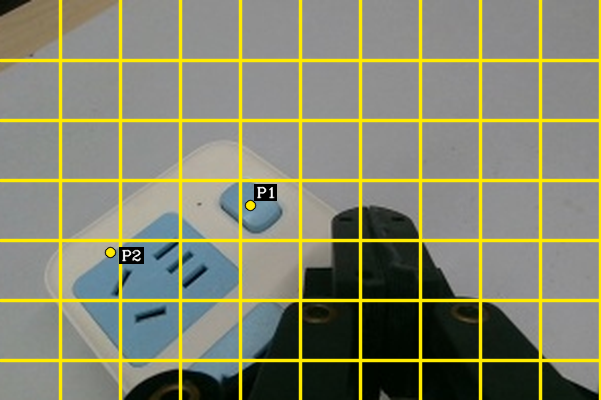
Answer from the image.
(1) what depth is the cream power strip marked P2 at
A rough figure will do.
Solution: Looks like 0.12 metres.
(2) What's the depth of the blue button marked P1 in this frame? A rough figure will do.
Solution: 0.12 metres, roughly.
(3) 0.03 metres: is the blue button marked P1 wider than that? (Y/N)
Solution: N.
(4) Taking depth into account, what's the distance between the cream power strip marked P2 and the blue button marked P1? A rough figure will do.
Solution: Close to 0.04 metres.
